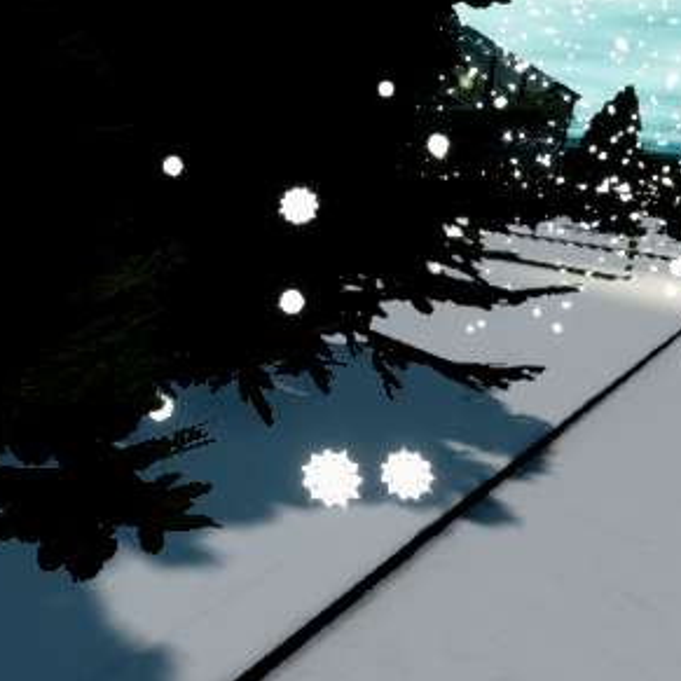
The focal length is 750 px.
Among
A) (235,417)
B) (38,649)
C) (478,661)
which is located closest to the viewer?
(38,649)

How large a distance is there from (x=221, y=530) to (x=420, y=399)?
13.4 feet

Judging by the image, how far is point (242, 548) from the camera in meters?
4.54

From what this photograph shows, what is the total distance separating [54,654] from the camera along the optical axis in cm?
329

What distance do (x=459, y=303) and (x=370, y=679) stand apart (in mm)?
5087

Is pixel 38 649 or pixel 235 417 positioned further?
pixel 235 417

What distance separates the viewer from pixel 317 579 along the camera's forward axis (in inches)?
172

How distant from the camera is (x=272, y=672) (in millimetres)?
3792

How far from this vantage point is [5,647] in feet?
10.6

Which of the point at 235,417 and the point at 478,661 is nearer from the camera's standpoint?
the point at 478,661

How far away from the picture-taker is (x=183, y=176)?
517 cm

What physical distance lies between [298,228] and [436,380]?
11.7 feet

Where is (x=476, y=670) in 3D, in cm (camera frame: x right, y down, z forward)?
(62, 165, 425)

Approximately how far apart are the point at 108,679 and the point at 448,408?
5.56 m

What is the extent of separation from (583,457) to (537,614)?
3.40 metres

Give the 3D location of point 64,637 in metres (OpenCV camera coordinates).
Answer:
(-1.28, 1.35, 3.40)

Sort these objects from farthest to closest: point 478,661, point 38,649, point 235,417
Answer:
1. point 235,417
2. point 478,661
3. point 38,649

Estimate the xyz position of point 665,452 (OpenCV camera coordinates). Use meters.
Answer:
(3.20, 1.09, 8.77)

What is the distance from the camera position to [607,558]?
592 cm

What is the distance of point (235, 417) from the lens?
6706mm

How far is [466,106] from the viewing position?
6953cm

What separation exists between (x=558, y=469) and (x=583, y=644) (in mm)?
2947
